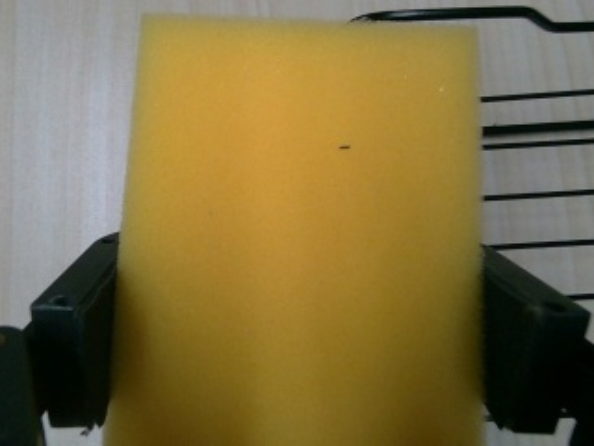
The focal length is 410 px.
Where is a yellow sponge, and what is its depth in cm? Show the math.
Pixel: (297, 320)
Edges: (121, 231), (477, 231)
Size in the image = 477 - 121 = 356 px
Physical size ≈ 6.7 cm
Distance = focal length · physical size / size in the image = 410 · 6.7 / 356 = 7.7 cm
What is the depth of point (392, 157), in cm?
7.4
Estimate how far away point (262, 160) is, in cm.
7.4
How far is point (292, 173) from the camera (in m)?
0.074
